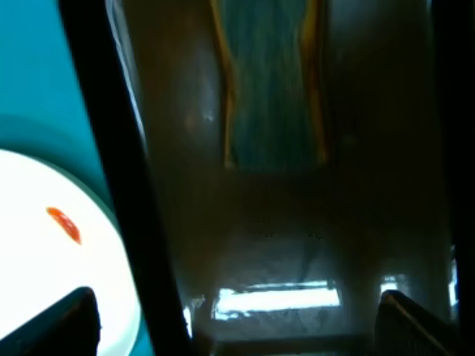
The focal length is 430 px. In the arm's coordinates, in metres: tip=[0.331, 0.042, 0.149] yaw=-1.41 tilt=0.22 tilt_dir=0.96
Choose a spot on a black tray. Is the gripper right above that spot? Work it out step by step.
Black tray: pixel (448, 119)
Spot straight below the gripper: (279, 144)
Error right in the image ≈ 0.089 m
Error up in the image ≈ 0.018 m
Image right, in the arm's axes = (cos(yaw), sin(yaw)) = (cos(-1.41), sin(-1.41)) = (0.160, -0.987)
Image up, in the arm's axes = (-sin(yaw), cos(yaw)) = (0.987, 0.160)
Move = error right * image right + error up * image up = 0.089 * (0.160, -0.987) + 0.018 * (0.987, 0.160) = (0.032, -0.085) m
Goal = tip + move = (0.331, 0.042) + (0.032, -0.085) = (0.363, -0.043) m
Distance to move = sqrt(0.032^2 + (-0.085)^2) = 0.091 m
Lined up (within 0.02 m)? 0.091 >= 0.02, so no
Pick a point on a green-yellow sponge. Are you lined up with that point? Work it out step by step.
Green-yellow sponge: pixel (272, 73)
Spot straight below the gripper: (279, 144)
Error right in the image ≈ -0.006 m
Error up in the image ≈ 0.039 m
Image right, in the arm's axes = (cos(yaw), sin(yaw)) = (cos(-1.41), sin(-1.41)) = (0.160, -0.987)
Image up, in the arm's axes = (-sin(yaw), cos(yaw)) = (0.987, 0.160)
Move = error right * image right + error up * image up = -0.006 * (0.160, -0.987) + 0.039 * (0.987, 0.160) = (0.038, 0.012) m
Goal = tip + move = (0.331, 0.042) + (0.038, 0.012) = (0.369, 0.054) m
Distance to move = sqrt(0.038^2 + 0.012^2) = 0.040 m
Lined up (within 0.02 m)? 0.040 >= 0.02, so no
